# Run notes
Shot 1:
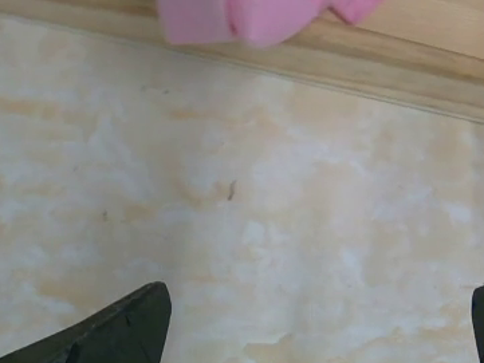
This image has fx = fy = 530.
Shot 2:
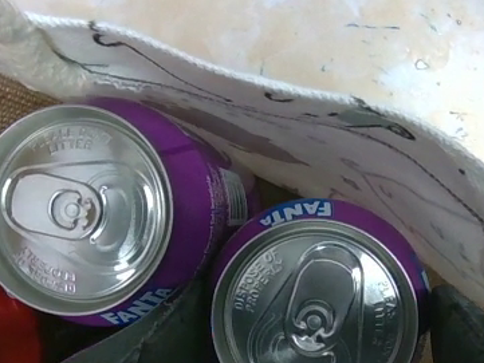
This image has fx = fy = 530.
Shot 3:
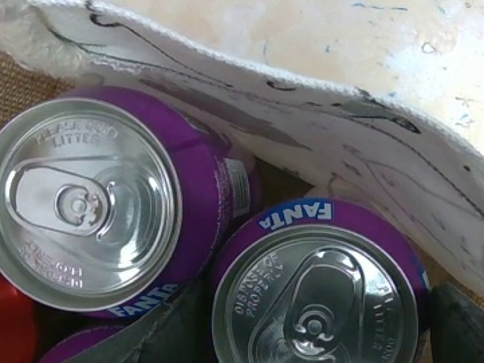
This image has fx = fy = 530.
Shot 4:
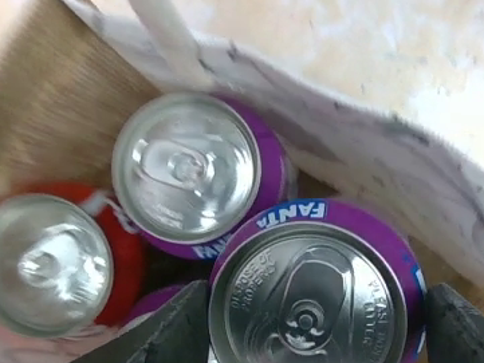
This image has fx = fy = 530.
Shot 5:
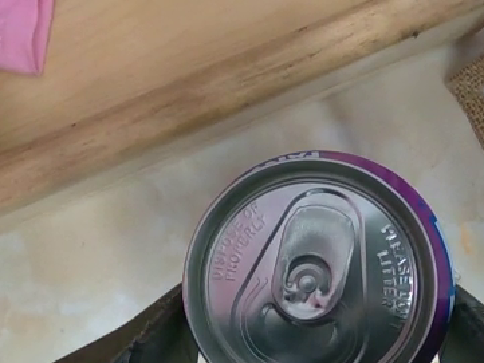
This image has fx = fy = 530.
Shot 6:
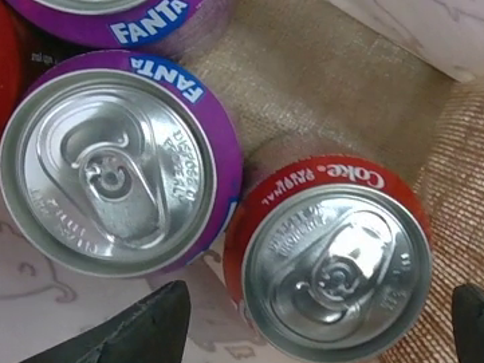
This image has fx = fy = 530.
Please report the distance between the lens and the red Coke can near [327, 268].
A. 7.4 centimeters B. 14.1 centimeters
B
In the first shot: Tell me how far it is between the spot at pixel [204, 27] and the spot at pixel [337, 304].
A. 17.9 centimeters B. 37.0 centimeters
A
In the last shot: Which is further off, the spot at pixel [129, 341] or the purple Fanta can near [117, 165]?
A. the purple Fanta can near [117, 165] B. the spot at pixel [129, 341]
A
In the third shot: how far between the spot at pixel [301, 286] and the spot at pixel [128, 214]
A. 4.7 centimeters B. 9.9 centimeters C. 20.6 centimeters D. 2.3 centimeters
A
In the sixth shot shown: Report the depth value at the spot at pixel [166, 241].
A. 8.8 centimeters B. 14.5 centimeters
B
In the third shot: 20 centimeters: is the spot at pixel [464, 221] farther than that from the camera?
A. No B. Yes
A
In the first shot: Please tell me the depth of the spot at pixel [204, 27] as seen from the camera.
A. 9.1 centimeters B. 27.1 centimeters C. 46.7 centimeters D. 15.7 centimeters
B
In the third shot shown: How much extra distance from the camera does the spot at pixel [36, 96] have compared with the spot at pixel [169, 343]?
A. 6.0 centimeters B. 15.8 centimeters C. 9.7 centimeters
C
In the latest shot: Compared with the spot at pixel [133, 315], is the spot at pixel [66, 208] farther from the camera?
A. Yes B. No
A
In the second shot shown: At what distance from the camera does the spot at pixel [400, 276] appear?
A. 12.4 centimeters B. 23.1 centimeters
A
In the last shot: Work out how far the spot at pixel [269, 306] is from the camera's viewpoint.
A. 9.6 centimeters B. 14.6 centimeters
B
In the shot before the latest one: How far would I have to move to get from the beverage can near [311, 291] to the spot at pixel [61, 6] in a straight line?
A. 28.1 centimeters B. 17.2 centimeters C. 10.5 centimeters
B
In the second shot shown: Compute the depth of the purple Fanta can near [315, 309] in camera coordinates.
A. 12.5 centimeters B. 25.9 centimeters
A
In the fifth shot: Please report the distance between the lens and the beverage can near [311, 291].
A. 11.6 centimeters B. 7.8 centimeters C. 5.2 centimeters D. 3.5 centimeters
A
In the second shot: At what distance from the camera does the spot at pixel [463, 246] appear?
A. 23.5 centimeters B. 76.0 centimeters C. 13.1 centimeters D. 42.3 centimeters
C
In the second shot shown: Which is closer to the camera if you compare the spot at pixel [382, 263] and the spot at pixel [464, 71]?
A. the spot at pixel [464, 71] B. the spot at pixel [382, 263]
B
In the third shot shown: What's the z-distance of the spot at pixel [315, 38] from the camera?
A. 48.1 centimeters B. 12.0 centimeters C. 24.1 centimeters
C
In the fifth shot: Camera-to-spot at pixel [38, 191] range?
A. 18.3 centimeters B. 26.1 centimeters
A
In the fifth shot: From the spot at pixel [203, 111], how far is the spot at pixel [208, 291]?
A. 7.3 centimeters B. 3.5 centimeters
A
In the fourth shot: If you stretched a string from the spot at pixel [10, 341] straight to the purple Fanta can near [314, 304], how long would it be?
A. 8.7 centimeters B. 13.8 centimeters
B
